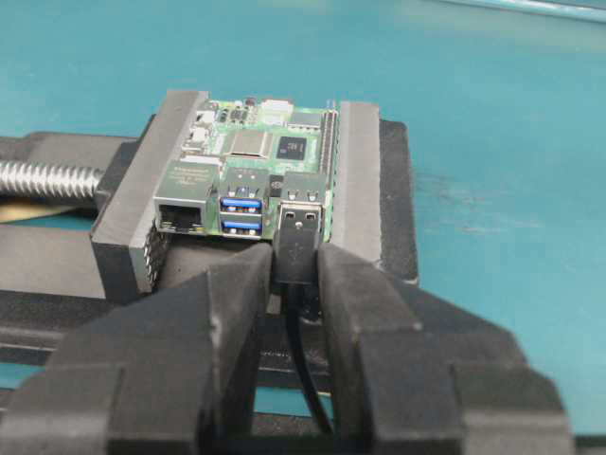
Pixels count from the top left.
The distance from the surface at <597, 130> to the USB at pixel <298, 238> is 0.280m.
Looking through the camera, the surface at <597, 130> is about 0.374m away.
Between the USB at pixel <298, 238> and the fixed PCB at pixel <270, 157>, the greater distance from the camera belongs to the fixed PCB.
